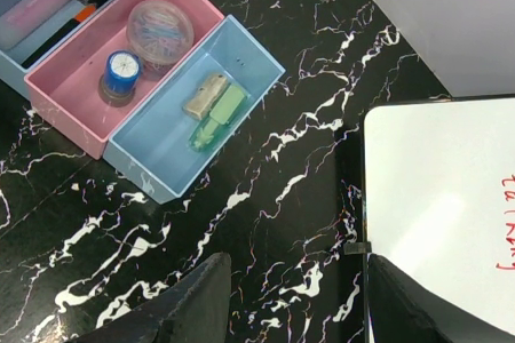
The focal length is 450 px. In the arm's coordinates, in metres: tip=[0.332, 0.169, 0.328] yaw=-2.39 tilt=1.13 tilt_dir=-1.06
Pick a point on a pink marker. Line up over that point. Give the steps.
Pink marker: pixel (38, 7)
Going straight down, the gripper lands at: (151, 290)
Error right in the image ≈ -0.119 m
Error up in the image ≈ 0.251 m
Image right, in the arm's axes = (cos(yaw), sin(yaw)) = (cos(-2.39), sin(-2.39)) = (-0.731, -0.683)
Image up, in the arm's axes = (-sin(yaw), cos(yaw)) = (0.683, -0.731)
Move = error right × image right + error up × image up = -0.119 × (-0.731, -0.683) + 0.251 × (0.683, -0.731) = (0.258, -0.102) m
New position = tip + move = (0.332, 0.169) + (0.258, -0.102) = (0.590, 0.067) m
Distance to move = √(0.258² + (-0.102)²) = 0.277 m
Lined up to begin with (within 0.02 m)? 0.277 ≥ 0.02, so no
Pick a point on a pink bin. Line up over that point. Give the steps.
Pink bin: pixel (63, 82)
Going straight down, the gripper lands at: (151, 290)
Error right in the image ≈ -0.093 m
Error up in the image ≈ 0.188 m
Image right, in the arm's axes = (cos(yaw), sin(yaw)) = (cos(-2.39), sin(-2.39)) = (-0.731, -0.683)
Image up, in the arm's axes = (-sin(yaw), cos(yaw)) = (0.683, -0.731)
Move = error right × image right + error up × image up = -0.093 × (-0.731, -0.683) + 0.188 × (0.683, -0.731) = (0.196, -0.074) m
New position = tip + move = (0.332, 0.169) + (0.196, -0.074) = (0.528, 0.095) m
Distance to move = √(0.196² + (-0.074)²) = 0.210 m
Lined up to begin with (within 0.02 m)? 0.210 ≥ 0.02, so no
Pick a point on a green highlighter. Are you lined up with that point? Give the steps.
Green highlighter: pixel (223, 111)
Going straight down, the gripper lands at: (151, 290)
Error right in the image ≈ 0.059 m
Error up in the image ≈ 0.183 m
Image right, in the arm's axes = (cos(yaw), sin(yaw)) = (cos(-2.39), sin(-2.39)) = (-0.731, -0.683)
Image up, in the arm's axes = (-sin(yaw), cos(yaw)) = (0.683, -0.731)
Move = error right × image right + error up × image up = 0.059 × (-0.731, -0.683) + 0.183 × (0.683, -0.731) = (0.082, -0.174) m
New position = tip + move = (0.332, 0.169) + (0.082, -0.174) = (0.414, -0.005) m
Distance to move = √(0.082² + (-0.174)²) = 0.192 m
Lined up (within 0.02 m)? 0.192 ≥ 0.02, so no
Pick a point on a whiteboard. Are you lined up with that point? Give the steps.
Whiteboard: pixel (506, 201)
Going straight down, the gripper lands at: (151, 290)
Error right in the image ≈ 0.351 m
Error up in the image ≈ 0.093 m
Image right, in the arm's axes = (cos(yaw), sin(yaw)) = (cos(-2.39), sin(-2.39)) = (-0.731, -0.683)
Image up, in the arm's axes = (-sin(yaw), cos(yaw)) = (0.683, -0.731)
Move = error right × image right + error up × image up = 0.351 × (-0.731, -0.683) + 0.093 × (0.683, -0.731) = (-0.193, -0.308) m
New position = tip + move = (0.332, 0.169) + (-0.193, -0.308) = (0.139, -0.139) m
Distance to move = √((-0.193)² + (-0.308)²) = 0.363 m
Lined up (within 0.02 m)? 0.363 ≥ 0.02, so no
